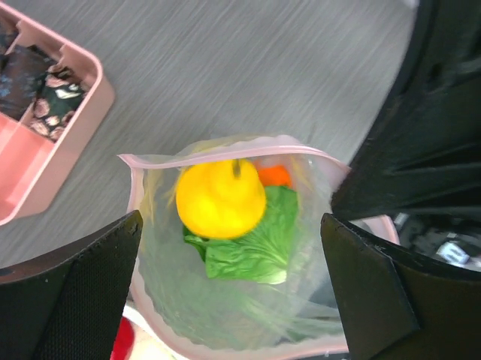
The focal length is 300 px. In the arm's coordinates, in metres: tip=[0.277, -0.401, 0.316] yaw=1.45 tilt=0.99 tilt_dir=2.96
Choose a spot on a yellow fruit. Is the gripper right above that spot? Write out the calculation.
Yellow fruit: pixel (219, 198)
Where the gripper would land: (226, 216)
Offset right in the picture ≈ -0.006 m
Offset up in the picture ≈ 0.013 m
Picture right, in the arm's axes = (cos(yaw), sin(yaw)) = (cos(1.45), sin(1.45)) = (0.121, 0.993)
Picture up, in the arm's axes = (-sin(yaw), cos(yaw)) = (-0.993, 0.121)
Move = offset right * picture right + offset up * picture up = -0.006 * (0.121, 0.993) + 0.013 * (-0.993, 0.121) = (-0.014, -0.004) m
Target = tip + move = (0.277, -0.401) + (-0.014, -0.004) = (0.263, -0.405) m
Length of the move = sqrt((-0.014)^2 + (-0.004)^2) = 0.015 m
Lined up (within 0.02 m)? 0.015 < 0.02, so yes
